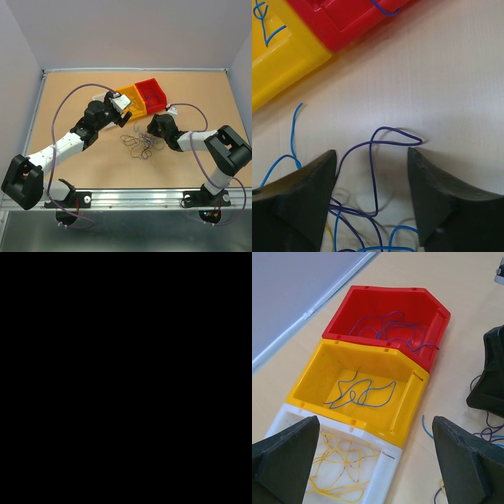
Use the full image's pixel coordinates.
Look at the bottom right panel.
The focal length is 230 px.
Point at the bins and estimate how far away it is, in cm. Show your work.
Position in the image: (410, 393)
Opposite edges: (308, 363), (416, 405)
Span in pixels = √((416 − 308)² + (405 − 363)²) = 116 px
Real span ≈ 17.9 cm
Distance from the camera = focal length × real span ÷ span in pixels = 230 × 17.9 ÷ 116 = 35.5 cm
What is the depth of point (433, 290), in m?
0.460
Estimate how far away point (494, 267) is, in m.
0.442
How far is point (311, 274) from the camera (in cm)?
50.7
